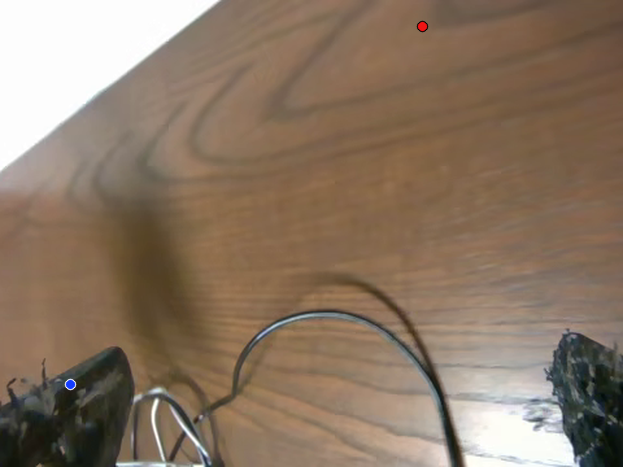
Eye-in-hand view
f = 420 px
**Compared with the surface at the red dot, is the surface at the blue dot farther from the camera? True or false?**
false

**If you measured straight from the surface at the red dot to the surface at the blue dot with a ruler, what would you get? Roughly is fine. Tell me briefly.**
Around 24 cm.

